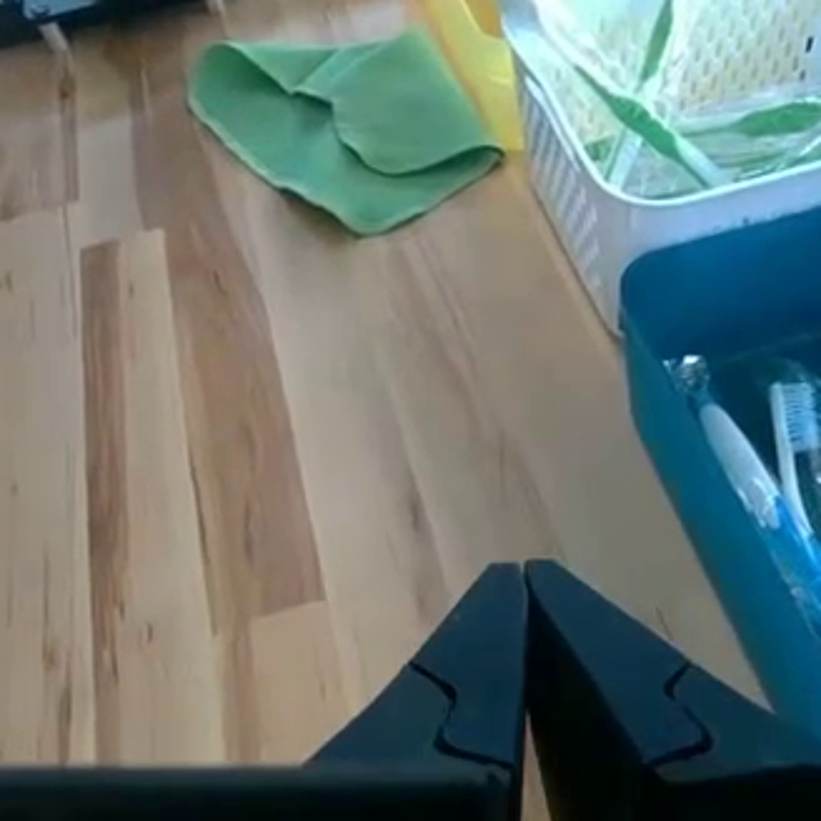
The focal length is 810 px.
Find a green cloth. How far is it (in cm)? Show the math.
Location: (349, 121)
Opposite edges: (255, 169), (436, 52)
Size in pixels = √((436 − 255)² + (169 − 52)²) = 216 px
Real size ≈ 12.2 cm
Distance = focal length × real size / size in pixels = 810 × 12.2 / 216 = 45.8 cm
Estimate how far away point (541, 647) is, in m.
0.086
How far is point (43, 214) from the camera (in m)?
0.434
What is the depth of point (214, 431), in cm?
34.5
